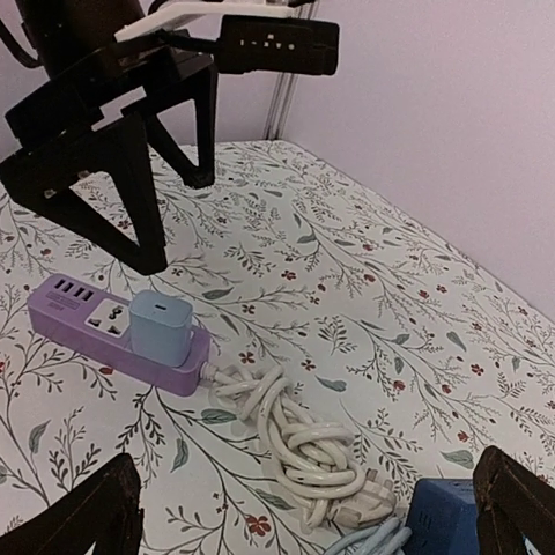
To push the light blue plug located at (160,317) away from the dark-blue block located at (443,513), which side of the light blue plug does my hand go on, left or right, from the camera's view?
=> right
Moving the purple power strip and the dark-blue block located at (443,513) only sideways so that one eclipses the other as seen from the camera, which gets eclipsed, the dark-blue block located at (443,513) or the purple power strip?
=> the purple power strip
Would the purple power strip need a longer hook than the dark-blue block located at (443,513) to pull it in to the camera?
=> yes
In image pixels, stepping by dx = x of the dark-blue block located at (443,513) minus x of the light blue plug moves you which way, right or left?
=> right
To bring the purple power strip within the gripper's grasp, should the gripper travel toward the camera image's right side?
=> no
